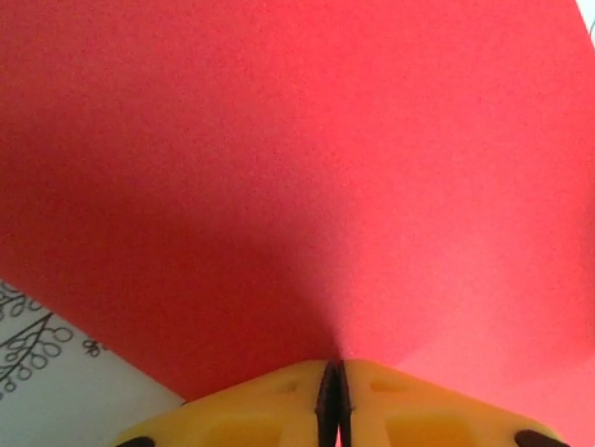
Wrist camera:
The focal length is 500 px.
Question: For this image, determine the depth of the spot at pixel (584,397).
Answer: 13.8 centimetres

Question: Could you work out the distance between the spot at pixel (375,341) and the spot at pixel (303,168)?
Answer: 3.8 centimetres

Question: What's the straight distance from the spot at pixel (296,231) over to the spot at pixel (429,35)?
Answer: 3.9 centimetres

